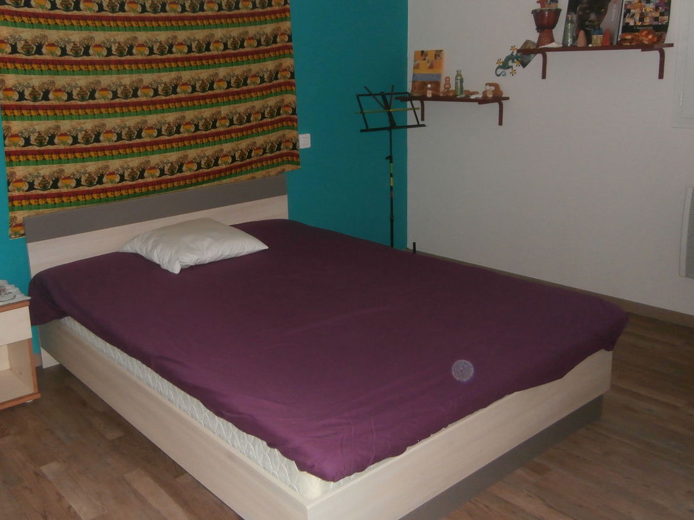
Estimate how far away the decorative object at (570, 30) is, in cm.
353.7
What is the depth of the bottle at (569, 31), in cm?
353.7
